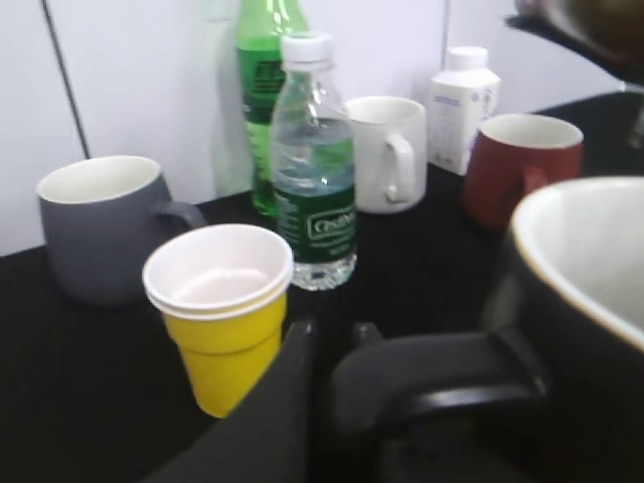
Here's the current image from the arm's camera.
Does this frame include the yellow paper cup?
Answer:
Yes
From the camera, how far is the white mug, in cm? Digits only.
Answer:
42.6
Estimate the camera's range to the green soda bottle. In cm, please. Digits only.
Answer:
39.6
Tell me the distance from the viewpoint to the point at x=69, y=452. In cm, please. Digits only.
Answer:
24.5
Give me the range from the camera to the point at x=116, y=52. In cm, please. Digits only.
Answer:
40.0
